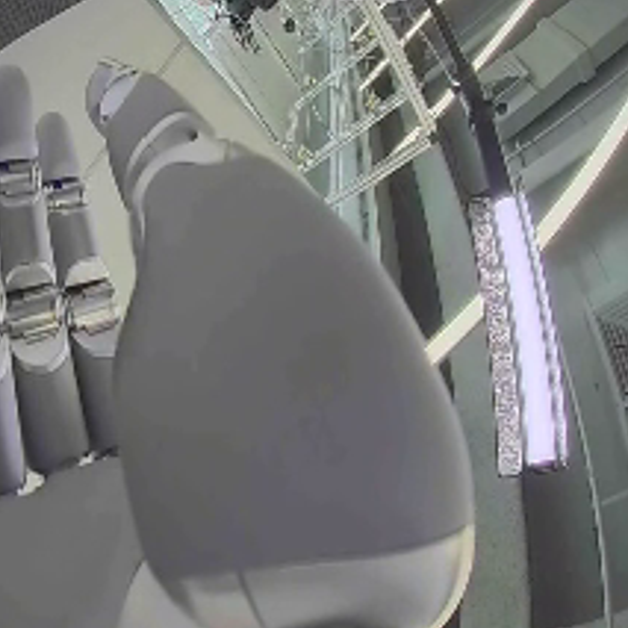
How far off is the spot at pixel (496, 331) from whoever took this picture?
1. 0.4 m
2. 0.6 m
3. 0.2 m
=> 2. 0.6 m
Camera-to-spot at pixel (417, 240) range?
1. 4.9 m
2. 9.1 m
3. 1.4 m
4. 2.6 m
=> 4. 2.6 m
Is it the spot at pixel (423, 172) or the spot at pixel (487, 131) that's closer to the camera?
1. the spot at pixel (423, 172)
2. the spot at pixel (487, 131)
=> 2. the spot at pixel (487, 131)
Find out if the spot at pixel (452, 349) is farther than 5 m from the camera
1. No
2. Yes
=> 1. No
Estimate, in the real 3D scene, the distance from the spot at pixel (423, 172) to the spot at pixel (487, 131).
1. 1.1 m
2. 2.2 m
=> 2. 2.2 m
